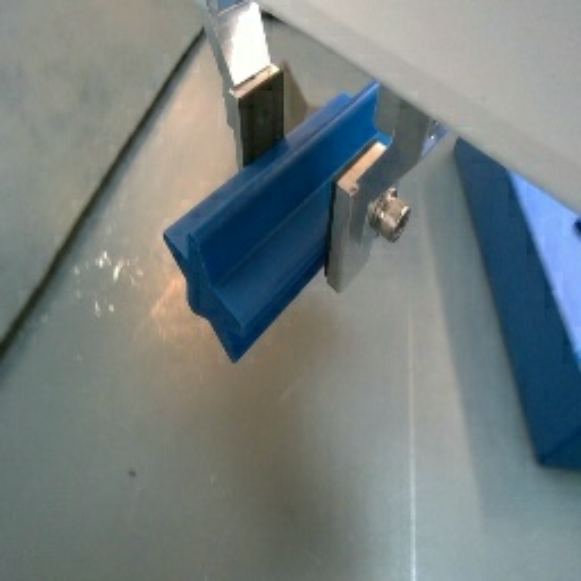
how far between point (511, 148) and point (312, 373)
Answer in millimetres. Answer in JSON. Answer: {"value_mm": 170}
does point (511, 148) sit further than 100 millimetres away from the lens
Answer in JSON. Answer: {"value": false}
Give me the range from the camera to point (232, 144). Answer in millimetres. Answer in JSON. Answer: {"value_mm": 330}
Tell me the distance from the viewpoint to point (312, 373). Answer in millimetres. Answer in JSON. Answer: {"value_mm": 220}
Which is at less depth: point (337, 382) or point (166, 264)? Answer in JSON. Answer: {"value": "point (337, 382)"}
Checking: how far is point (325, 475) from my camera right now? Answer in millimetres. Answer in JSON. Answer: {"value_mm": 191}
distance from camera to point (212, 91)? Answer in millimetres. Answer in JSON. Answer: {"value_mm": 372}
